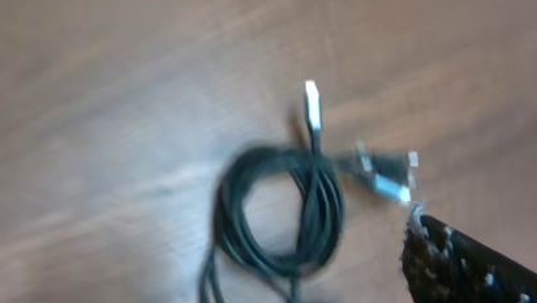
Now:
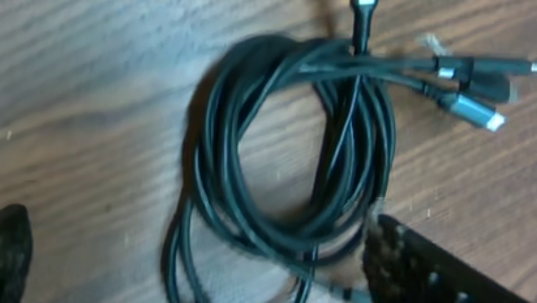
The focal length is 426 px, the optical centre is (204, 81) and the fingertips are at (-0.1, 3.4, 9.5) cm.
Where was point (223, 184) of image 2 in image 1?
[237, 232]
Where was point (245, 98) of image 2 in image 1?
[249, 178]
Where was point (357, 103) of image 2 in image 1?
[317, 181]
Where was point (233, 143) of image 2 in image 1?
[242, 206]
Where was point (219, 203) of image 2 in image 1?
[236, 242]
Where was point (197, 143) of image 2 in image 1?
[221, 210]
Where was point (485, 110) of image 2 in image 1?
[395, 183]
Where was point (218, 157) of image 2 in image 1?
[233, 217]
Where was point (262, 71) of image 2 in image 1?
[257, 164]
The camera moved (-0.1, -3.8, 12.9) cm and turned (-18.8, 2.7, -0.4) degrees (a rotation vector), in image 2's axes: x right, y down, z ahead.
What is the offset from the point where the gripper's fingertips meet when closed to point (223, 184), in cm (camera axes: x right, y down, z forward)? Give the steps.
Same point in image 1: (237, 232)
Lens distortion: small
Corrected for the turn = (237, 232) rotated by (18.8, -2.7, 0.4) degrees = (215, 86)
Parallax in y = 86 − 184 = -98 px
Pixels from centre = 86 − 81 = 5 px
Depth = (focal length × move down − pixels from centre × move ahead) / parallax = (426 × (-3.8) − 5 × 12.9) / (-98) = (-1618.8 − 64.5) / (-98) = -1683.3 / (-98) = 17.2 cm
Right of the camera = (x − centre x) × depth / focal length = (223 − 204) × 17.2 / 426 = 0.8 cm
Down from the camera = (y − centre y) × depth / focal length = (184 − 81) × 17.2 / 426 = 4.2 cm
From the fingertips = (right, down, depth) − fingertips = (0.8, 4.2, 17.2) − (-0.1, 3.4, 9.5) = (0.9, 0.8, 7.7) cm
Between the fingers? no
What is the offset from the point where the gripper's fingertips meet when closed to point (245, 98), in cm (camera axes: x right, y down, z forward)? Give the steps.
Same point in image 1: (249, 178)
Lens distortion: small
Corrected for the turn = (249, 178) rotated by (18.8, -2.7, 0.4) degrees = (228, 37)
Parallax in y = 37 − 98 = -61 px
Pixels from centre = 37 − 81 = -44 px
Depth = (focal length × move down − pixels from centre × move ahead) / parallax = (426 × (-3.8) − (-44) × 12.9) / (-61) = (-1618.8 − (-567.6)) / (-61) = -1051.2 / (-61) = 17.2 cm
Right of the camera = (x − centre x) × depth / focal length = (245 − 204) × 17.2 / 426 = 1.7 cm
Down from the camera = (y − centre y) × depth / focal length = (98 − 81) × 17.2 / 426 = 0.7 cm
From the fingertips = (right, down, depth) − fingertips = (1.7, 0.7, 17.2) − (-0.1, 3.4, 9.5) = (1.8, -2.7, 7.7) cm
Between the fingers? no
